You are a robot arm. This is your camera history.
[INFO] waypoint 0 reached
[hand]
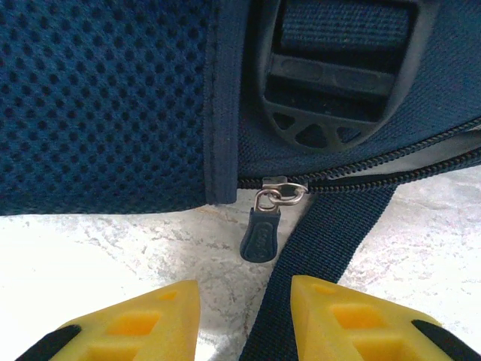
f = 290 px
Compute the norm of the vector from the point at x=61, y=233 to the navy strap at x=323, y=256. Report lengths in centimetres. 10.4cm
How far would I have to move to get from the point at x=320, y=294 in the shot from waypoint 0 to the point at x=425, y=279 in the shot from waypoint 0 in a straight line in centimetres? 6.3cm
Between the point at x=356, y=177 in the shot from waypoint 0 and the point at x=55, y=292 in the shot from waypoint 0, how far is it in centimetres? 12.3cm
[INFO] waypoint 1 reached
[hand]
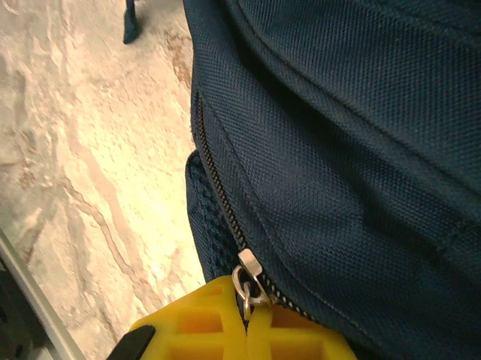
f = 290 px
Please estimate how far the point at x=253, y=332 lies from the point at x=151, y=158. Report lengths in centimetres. 15.5cm
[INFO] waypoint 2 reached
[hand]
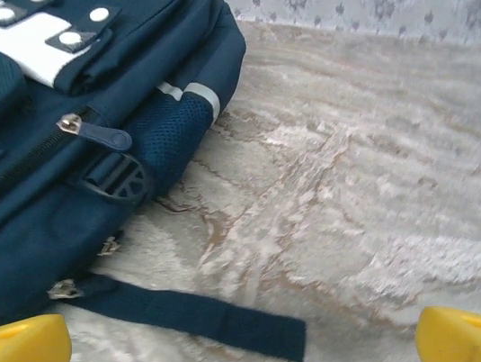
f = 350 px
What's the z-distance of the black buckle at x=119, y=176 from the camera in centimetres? 20.6cm
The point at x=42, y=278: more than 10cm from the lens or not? yes
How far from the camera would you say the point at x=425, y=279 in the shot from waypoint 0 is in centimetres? 11.4cm
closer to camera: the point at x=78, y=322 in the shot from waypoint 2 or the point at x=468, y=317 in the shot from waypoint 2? the point at x=468, y=317 in the shot from waypoint 2
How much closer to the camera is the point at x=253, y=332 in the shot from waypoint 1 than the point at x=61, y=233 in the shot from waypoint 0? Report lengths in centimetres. 5.6cm
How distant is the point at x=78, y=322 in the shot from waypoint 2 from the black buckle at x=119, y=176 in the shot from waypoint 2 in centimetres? 9.3cm
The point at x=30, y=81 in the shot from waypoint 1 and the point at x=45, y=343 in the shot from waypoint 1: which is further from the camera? the point at x=30, y=81 in the shot from waypoint 1
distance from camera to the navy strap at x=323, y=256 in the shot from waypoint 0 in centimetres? 11.3cm
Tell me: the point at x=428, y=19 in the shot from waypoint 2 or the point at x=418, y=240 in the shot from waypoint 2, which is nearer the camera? the point at x=418, y=240 in the shot from waypoint 2
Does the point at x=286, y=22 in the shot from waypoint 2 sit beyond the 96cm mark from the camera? no
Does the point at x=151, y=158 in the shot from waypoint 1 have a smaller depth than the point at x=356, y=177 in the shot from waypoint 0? no
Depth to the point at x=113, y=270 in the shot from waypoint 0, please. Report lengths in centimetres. 11.6cm
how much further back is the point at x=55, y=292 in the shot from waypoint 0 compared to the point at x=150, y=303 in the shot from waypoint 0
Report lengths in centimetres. 4.2cm
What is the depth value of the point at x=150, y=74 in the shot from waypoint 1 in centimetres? 20.6cm
